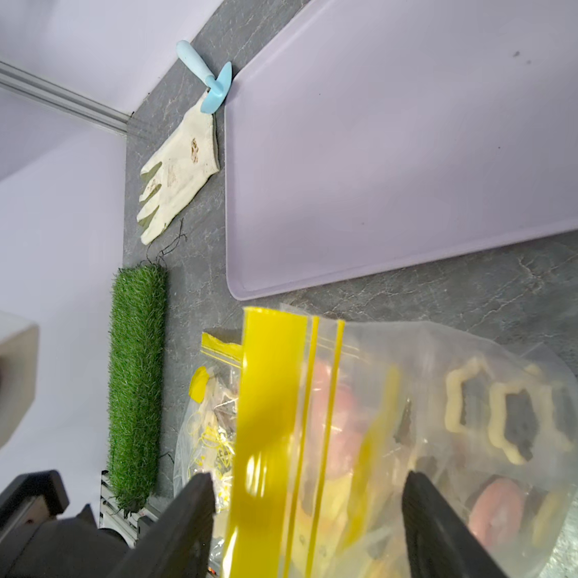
<question>Before grasping the lilac tray @ (437, 129), should you move the gripper right? Reply YES or NO.</question>
<answer>YES</answer>
<question>Looking through the gripper camera, what's the vertical distance between the gripper's aim line and the lilac tray @ (437, 129), in cm?</question>
<answer>7.8 cm up relative to the gripper axis.</answer>
<question>In this picture, how far from the camera is the lilac tray @ (437, 129), in cm?</question>
<answer>Roughly 25.9 cm.</answer>
